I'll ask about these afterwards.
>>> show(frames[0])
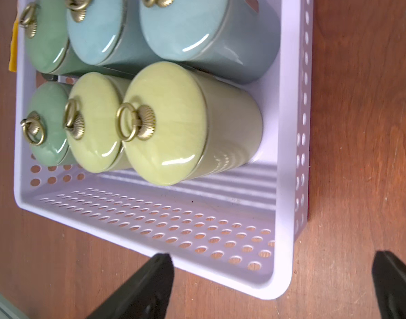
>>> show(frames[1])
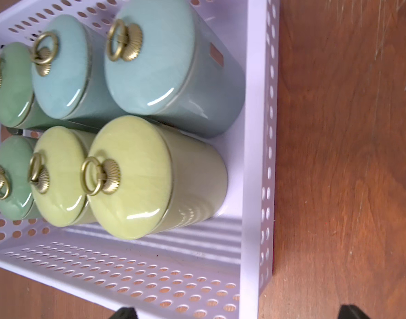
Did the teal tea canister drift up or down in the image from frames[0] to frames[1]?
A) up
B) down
B) down
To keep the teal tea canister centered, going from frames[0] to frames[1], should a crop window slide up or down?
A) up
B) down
B) down
